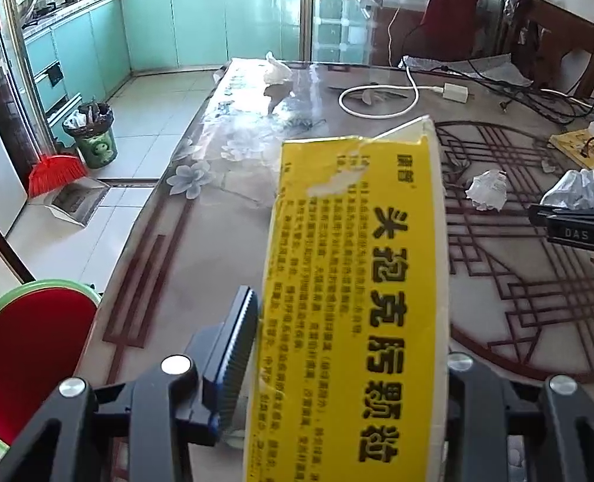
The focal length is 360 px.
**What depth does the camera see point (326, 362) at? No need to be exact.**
7 cm.

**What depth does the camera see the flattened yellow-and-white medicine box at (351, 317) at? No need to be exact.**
7 cm.

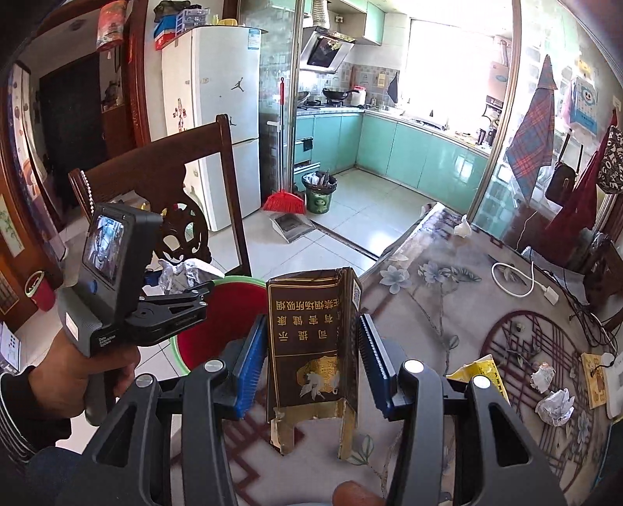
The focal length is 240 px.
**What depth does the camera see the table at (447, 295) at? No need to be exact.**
38 cm.

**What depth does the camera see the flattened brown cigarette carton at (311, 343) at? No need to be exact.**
10 cm.

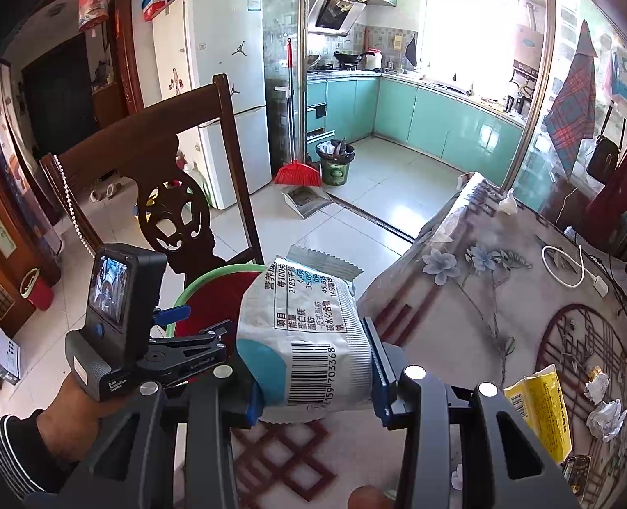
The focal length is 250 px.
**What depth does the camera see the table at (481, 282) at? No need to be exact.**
30 cm.

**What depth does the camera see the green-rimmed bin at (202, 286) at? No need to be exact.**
39 cm.

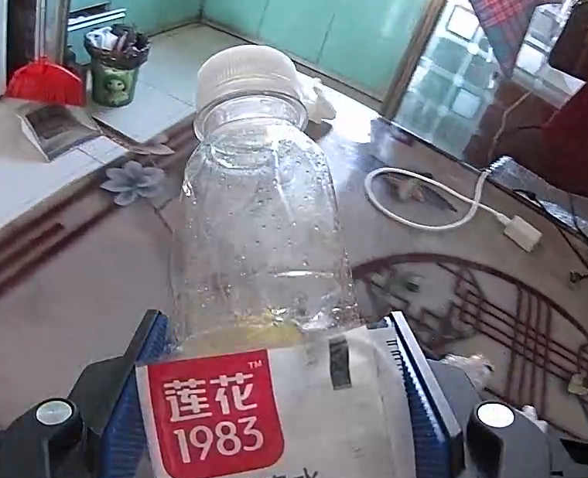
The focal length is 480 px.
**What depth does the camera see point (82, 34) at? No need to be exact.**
175 cm.

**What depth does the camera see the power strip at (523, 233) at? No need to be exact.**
55 cm.

